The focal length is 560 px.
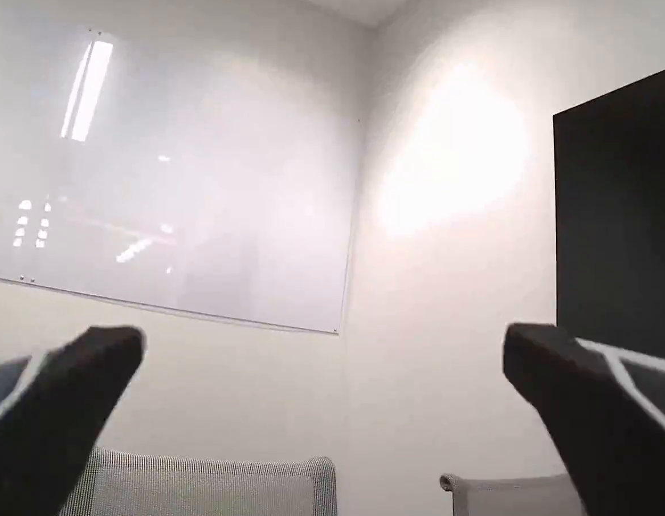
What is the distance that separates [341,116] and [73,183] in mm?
1453

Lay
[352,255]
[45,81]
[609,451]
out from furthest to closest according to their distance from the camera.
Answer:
[352,255]
[45,81]
[609,451]

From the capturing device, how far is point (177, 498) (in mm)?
870

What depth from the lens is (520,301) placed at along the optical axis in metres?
1.890

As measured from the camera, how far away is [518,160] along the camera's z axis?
6.543ft

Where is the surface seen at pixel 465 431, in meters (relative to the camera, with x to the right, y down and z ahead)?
(0.479, 0.628, 2.032)

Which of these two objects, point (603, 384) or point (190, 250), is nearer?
point (603, 384)

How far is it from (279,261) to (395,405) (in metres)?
0.876

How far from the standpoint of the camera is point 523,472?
177.2cm

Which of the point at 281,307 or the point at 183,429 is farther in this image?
the point at 281,307

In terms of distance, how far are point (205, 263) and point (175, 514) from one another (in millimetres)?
1801

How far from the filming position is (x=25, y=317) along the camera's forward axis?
7.212ft

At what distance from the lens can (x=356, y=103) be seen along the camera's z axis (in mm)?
3094

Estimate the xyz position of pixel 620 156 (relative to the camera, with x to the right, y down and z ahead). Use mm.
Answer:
(792, -266, 1457)

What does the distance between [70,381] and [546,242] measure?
74.73 inches

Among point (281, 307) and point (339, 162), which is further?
point (339, 162)

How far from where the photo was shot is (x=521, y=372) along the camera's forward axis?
0.342ft

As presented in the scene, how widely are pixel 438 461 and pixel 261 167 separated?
1.574 metres

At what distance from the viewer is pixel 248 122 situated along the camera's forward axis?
2.767 metres

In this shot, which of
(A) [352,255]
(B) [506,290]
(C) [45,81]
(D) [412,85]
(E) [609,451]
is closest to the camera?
(E) [609,451]

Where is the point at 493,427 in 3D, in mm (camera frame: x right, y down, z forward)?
(549, 583, 1922)

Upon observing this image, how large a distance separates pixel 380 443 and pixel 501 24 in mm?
1865

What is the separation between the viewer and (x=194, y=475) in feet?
2.933
